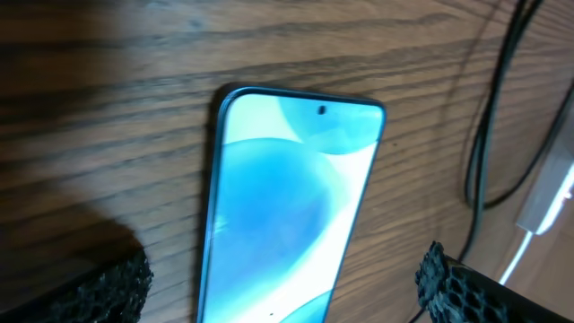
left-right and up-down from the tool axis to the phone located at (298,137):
Right 5 millimetres; up 35 millimetres.
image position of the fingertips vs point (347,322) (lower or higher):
Higher.
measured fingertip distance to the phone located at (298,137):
43 millimetres.
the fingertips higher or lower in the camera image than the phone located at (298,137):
Lower.
